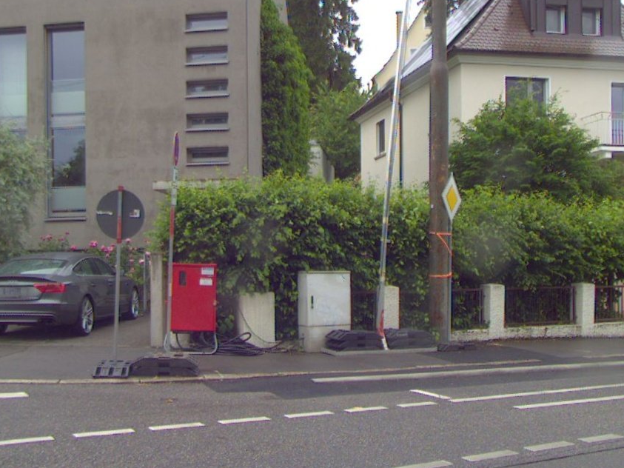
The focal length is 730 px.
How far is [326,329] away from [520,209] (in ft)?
17.1

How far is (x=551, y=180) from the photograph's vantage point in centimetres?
1885

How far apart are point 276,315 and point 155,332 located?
194 centimetres

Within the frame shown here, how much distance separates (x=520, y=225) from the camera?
14.1 metres

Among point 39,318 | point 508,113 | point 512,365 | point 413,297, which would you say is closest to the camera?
point 512,365

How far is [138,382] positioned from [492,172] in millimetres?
12884

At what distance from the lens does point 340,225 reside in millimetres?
12157

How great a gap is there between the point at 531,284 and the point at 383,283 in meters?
4.07

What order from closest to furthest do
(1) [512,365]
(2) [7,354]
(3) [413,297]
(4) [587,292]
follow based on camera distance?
(2) [7,354] < (1) [512,365] < (3) [413,297] < (4) [587,292]

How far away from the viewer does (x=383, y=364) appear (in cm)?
969

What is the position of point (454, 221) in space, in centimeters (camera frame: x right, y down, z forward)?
(252, -22, 1328)

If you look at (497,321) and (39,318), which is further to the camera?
(497,321)

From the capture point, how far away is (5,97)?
19.3 meters

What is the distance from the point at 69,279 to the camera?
1166 cm

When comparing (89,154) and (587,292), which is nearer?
(587,292)

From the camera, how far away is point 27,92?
18919 millimetres

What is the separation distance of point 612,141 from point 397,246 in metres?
14.7

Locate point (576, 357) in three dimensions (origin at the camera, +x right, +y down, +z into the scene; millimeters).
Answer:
(3964, 1791, 11233)

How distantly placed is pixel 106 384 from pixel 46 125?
12892 millimetres

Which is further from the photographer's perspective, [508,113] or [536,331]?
[508,113]

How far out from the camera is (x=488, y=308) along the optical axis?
13.7m

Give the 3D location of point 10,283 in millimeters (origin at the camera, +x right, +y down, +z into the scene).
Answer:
(-4873, 764, 11450)

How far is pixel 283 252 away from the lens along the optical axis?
38.4 ft
